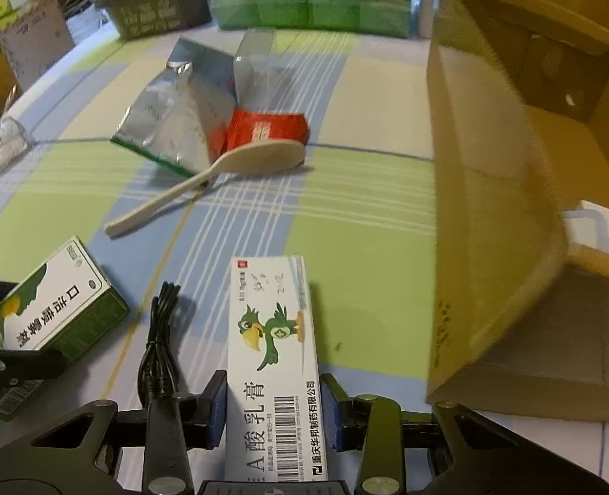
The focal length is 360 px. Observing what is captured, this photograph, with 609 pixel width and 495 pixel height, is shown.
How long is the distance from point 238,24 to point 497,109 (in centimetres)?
43.1

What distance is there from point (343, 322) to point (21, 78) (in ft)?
3.997

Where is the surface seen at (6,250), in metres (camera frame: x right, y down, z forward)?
(-0.251, -0.007, 0.234)

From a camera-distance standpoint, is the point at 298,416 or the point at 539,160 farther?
the point at 298,416

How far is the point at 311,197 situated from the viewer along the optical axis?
247 millimetres

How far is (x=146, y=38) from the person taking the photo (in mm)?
461

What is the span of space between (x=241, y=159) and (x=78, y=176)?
161mm

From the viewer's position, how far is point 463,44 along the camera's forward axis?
0.530 ft

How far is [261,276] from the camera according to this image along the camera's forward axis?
0.516 ft

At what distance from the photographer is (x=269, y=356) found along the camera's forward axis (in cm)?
13.3

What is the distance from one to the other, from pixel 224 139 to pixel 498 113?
0.699ft

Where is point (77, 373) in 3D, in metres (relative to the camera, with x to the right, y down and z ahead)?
(-0.133, 0.071, 0.174)

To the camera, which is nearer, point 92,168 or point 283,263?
point 283,263

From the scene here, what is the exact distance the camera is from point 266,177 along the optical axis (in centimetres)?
26.0

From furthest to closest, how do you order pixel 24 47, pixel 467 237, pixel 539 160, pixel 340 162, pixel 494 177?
1. pixel 24 47
2. pixel 340 162
3. pixel 467 237
4. pixel 494 177
5. pixel 539 160

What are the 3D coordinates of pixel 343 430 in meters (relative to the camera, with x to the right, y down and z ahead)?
(0.011, 0.049, 0.090)

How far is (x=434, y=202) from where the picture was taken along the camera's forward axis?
242 millimetres

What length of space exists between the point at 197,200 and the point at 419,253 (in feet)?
0.504

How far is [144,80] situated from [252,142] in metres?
0.235

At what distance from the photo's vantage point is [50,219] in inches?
9.87

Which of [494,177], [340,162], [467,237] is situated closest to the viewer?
[494,177]

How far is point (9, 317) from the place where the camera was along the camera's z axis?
0.511 ft

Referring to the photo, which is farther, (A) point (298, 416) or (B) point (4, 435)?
(B) point (4, 435)
